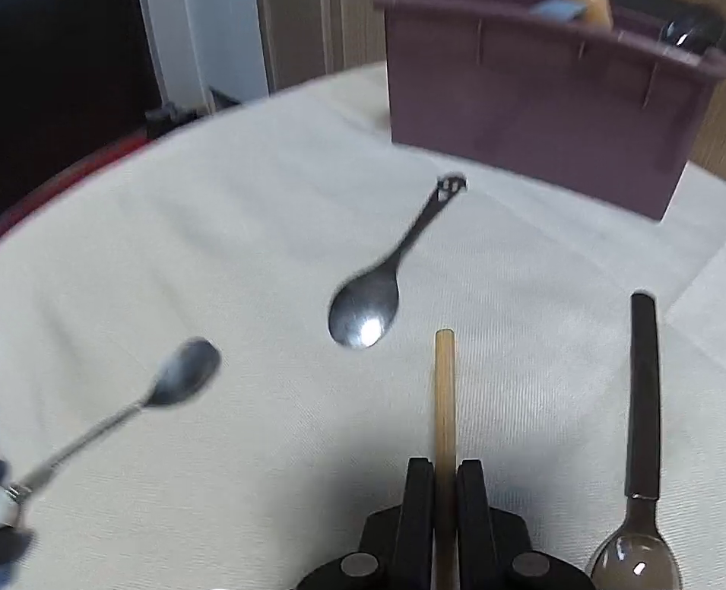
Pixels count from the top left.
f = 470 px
- Which one is closer up, the wooden stick handle @ [445, 391] or the small steel spoon @ [372, 303]?
= wooden stick handle
- Given the dark spoon @ [692, 30] and the black-handled spoon @ [642, 436], return the one farther from the camera.
= dark spoon
- Is the gap between the camera and pixel [638, 548] smaller than 67 millimetres?
= No.
- how far away is the bin @ [547, 102] from the camera in this shot
Report lengths in millimeters. Leave out the unit.
= 222
- Guess how far pixel [499, 557] is from the lens. Report lengths in millimeters. Leave out the unit.
= 76
- Work out how far pixel [330, 206] is from the camera's viewpoint. Report lengths in millimeters. Leave out the unit.
= 254
- Can you tell how far pixel [336, 9] is from the camera in millimeters? Leave out the unit.
= 368
